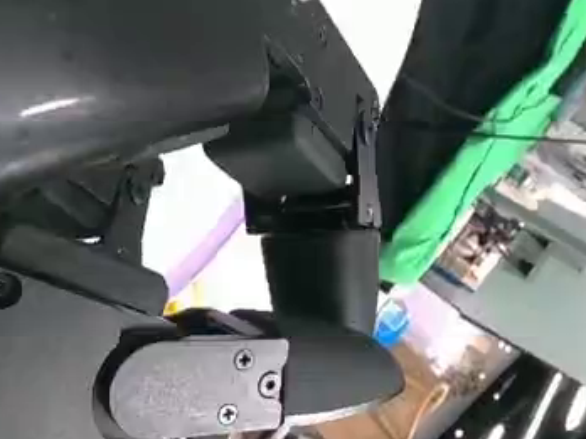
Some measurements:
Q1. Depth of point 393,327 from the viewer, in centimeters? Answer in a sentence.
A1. Seen from the camera, point 393,327 lies at a depth of 152.9 cm.

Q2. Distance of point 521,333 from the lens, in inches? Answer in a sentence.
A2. The estimated depth of point 521,333 from the camera is 54.6 in.

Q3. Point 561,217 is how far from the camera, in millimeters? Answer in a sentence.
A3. From the viewpoint of this photo, point 561,217 is 1596 mm away.

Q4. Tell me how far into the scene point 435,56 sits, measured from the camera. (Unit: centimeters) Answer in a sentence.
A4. From where the picture was taken, point 435,56 is about 89.3 cm away.

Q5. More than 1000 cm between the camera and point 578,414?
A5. No

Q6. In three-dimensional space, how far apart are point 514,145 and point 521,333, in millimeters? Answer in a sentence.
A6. A straight line from point 514,145 to point 521,333 would be 453 mm long.

